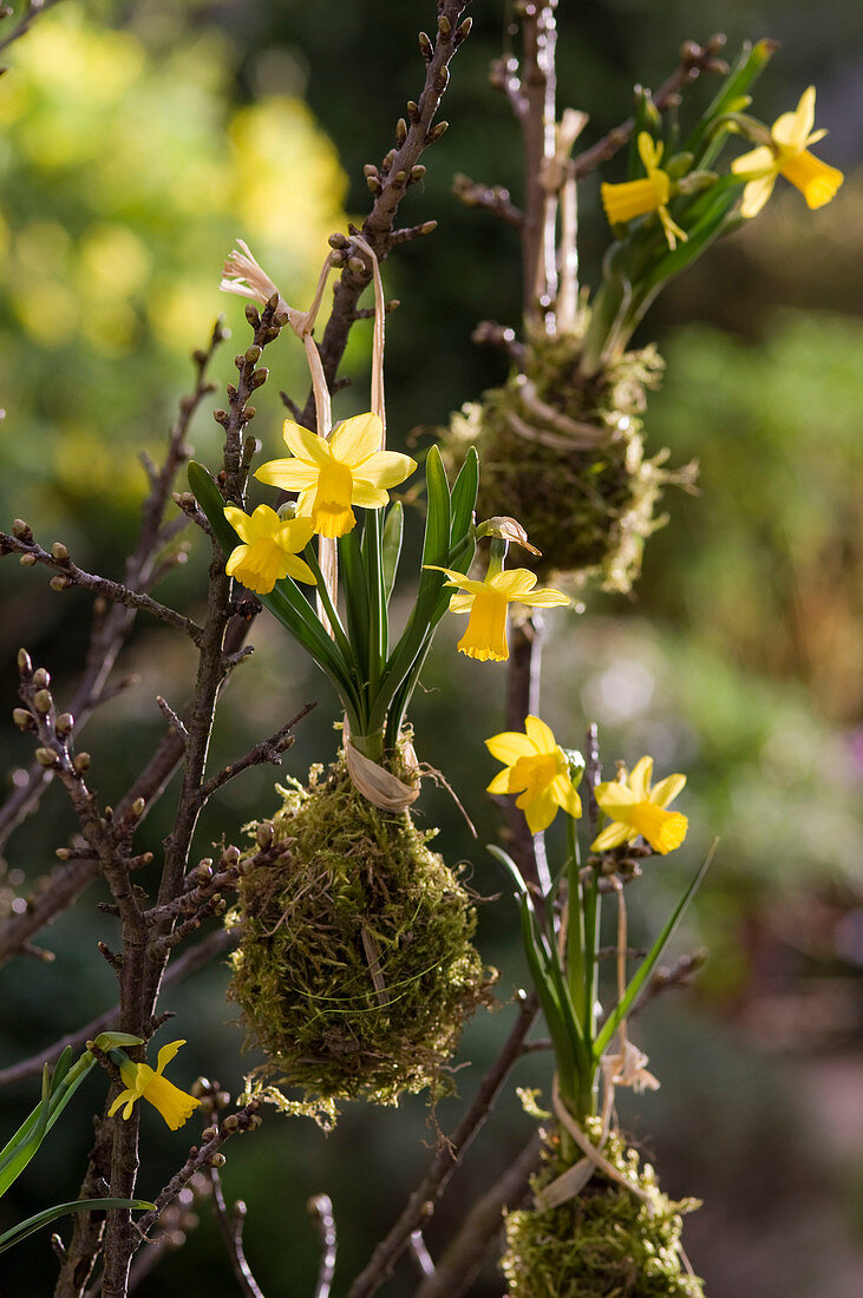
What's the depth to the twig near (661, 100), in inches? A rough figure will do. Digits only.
32

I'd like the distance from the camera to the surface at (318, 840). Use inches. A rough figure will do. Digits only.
23

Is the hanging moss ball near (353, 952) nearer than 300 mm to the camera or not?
No

